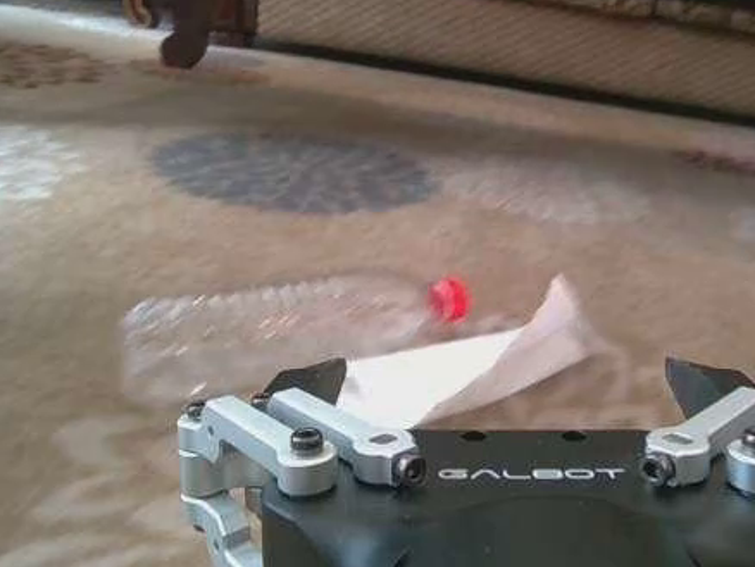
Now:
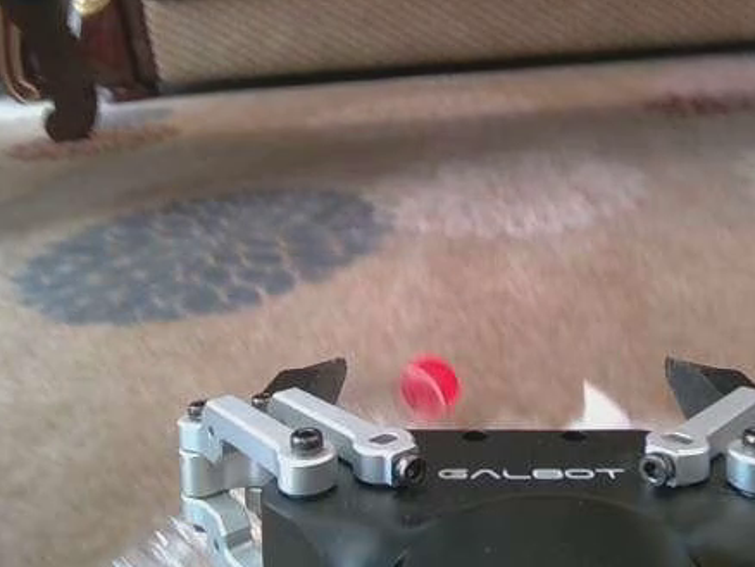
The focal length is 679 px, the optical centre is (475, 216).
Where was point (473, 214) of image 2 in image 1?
[504, 195]
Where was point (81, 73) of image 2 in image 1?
[202, 14]
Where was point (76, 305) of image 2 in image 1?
[194, 184]
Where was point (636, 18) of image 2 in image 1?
[689, 78]
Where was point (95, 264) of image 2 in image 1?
[207, 161]
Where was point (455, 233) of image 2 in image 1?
[488, 205]
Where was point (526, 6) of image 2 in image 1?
[593, 44]
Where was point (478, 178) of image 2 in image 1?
[515, 172]
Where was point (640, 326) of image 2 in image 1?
[609, 291]
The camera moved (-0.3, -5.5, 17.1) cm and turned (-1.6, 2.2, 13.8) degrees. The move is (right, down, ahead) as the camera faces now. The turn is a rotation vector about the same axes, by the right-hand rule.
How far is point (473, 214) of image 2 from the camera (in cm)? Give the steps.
Same point in image 1: (504, 195)
Lens distortion: small
Without the rotation = (504, 195) rotated by (1.6, -2.2, -13.8) degrees = (470, 173)
Parallax in y = 173 - 214 = -41 px
Pixels from centre = 173 - 216 = -43 px
Depth = (focal length × move down - pixels from centre × move ahead) / parallax = (679 × (-5.5) - (-43) × 17.1) / (-41) = (-3734.5 - (-735.3)) / (-41) = -2999.2 / (-41) = 73.2 cm
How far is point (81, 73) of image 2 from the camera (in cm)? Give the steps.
Same point in image 1: (202, 14)
Lens distortion: small
Without the rotation = (202, 14) rotated by (1.6, -2.2, -13.8) degrees = (125, 66)
Parallax in x = 125 - 81 = 44 px
Pixels from centre = 125 - 475 = -350 px
Depth = (focal length × move right - pixels from centre × move ahead) / parallax = (679 × (-0.3) - (-350) × 17.1) / 44 = (-203.7 - (-5985)) / 44 = 5781.3 / 44 = 131.4 cm
